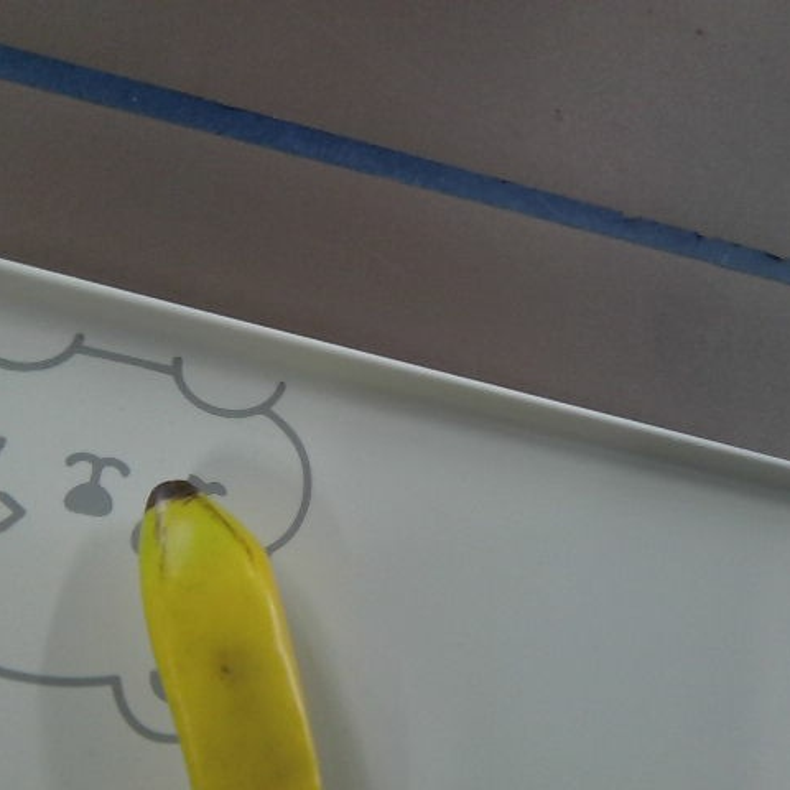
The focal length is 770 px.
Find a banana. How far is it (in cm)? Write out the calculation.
Pixel: (218, 629)
Edge pixels: (155, 655), (287, 625)
Apparent size = √((287 - 155)² + (655 - 625)²) = 135 px
Actual size ≈ 2.9 cm
Depth = focal length · actual size / apparent size = 770 · 2.9 / 135 = 16.5 cm
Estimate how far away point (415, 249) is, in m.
0.245
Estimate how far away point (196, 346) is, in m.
0.216
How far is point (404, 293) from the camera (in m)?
0.241
